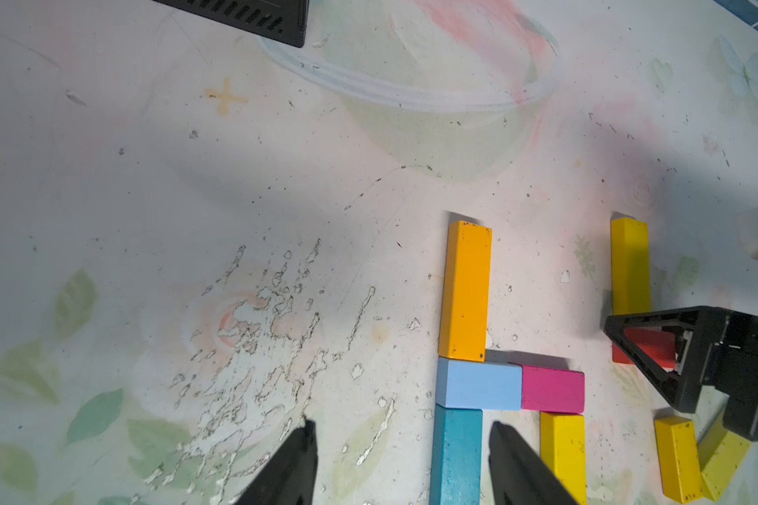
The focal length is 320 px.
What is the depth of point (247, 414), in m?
0.177
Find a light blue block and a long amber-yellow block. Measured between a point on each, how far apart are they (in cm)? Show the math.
Light blue block: at (479, 386), depth ≈ 21.2 cm
Long amber-yellow block: at (467, 276), depth ≈ 22.0 cm
Offset across the image ≈ 6.8 cm
Depth offset = 22.0 - 21.2 = 0.8 cm
Straight-line distance = √(offset across the image² + depth offset²) = √(6.8² + 0.8²) = 6.8 cm
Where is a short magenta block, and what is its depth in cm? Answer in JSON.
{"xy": [551, 387], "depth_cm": 23.2}
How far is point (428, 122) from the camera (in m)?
0.244
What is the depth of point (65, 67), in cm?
17.1
